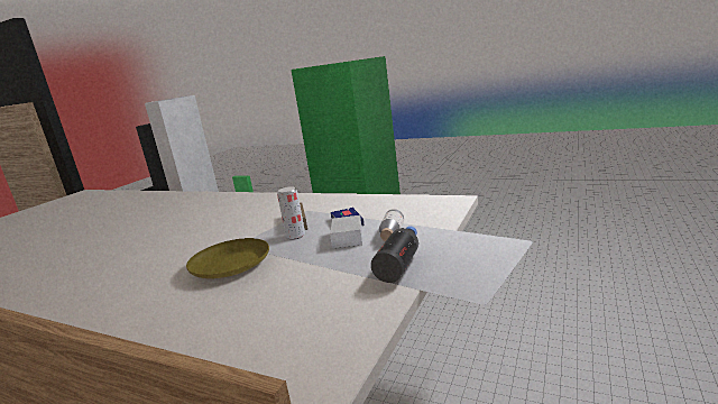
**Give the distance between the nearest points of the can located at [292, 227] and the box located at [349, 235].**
81 mm

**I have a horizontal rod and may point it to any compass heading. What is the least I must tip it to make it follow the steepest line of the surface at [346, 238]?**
89 degrees

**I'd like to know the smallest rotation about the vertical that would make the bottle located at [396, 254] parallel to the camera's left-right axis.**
68 degrees

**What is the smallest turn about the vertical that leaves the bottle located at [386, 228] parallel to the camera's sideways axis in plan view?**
76 degrees

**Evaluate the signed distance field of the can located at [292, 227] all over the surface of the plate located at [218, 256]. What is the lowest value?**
70 mm

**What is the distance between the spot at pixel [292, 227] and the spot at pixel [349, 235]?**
177 mm

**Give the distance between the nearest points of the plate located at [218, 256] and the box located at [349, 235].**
152 mm

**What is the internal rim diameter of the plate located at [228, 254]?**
193 mm

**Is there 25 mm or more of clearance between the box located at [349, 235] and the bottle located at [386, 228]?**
Yes

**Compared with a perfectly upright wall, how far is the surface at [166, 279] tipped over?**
90 degrees

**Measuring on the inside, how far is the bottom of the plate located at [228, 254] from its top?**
24 mm

